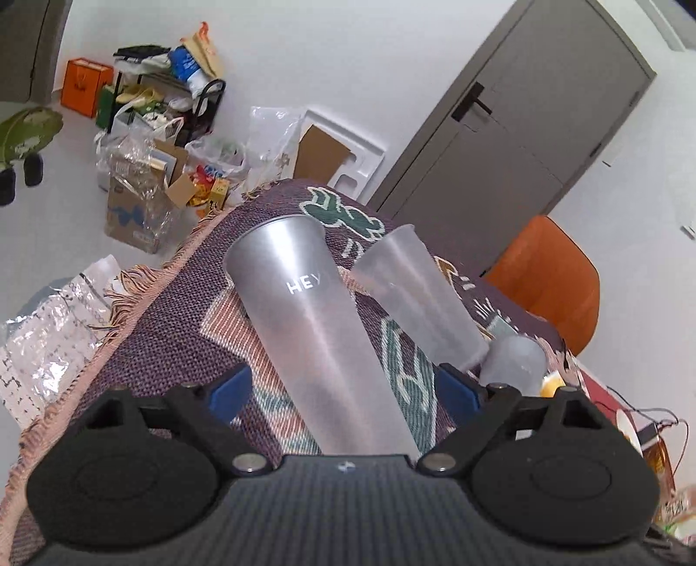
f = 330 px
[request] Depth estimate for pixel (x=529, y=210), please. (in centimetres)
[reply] about 154.8 centimetres
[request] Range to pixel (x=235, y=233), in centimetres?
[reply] about 30.7 centimetres
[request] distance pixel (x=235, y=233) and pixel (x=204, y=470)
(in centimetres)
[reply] about 28.3 centimetres
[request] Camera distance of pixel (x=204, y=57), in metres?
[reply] about 1.137 metres
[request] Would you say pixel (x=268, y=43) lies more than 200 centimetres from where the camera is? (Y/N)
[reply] N
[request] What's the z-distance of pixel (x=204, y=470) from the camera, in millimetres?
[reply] about 53 millimetres
